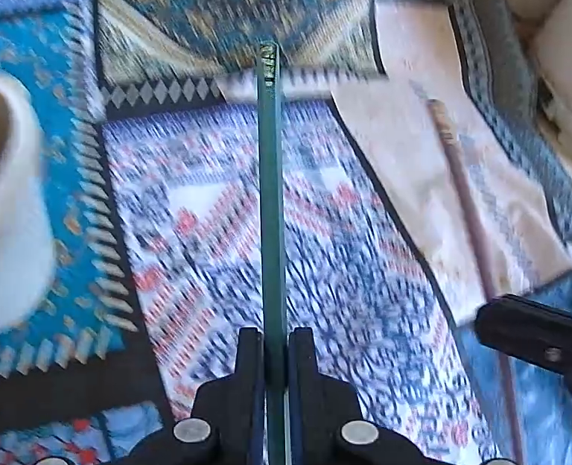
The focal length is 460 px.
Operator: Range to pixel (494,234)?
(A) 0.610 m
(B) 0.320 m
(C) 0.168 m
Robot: (B)
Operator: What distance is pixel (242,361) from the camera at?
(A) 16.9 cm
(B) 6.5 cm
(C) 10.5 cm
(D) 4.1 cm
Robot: (C)
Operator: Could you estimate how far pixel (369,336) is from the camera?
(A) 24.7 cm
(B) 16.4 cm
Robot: (A)
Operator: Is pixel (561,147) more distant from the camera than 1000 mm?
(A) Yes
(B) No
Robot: (B)
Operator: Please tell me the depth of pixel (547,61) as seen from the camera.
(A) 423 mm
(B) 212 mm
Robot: (A)
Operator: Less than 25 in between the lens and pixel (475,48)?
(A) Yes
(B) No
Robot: (A)
